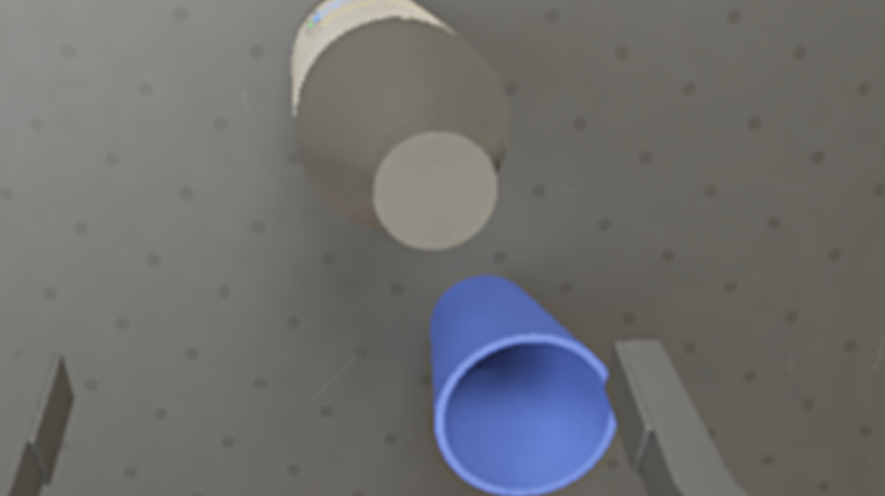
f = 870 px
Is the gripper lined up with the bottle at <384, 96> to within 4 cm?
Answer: Yes
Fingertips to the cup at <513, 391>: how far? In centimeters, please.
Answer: 30.1
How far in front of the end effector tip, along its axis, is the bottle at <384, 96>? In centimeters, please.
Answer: 10.5
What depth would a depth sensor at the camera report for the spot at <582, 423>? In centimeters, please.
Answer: 37.5
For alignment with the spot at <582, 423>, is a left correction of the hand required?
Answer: No
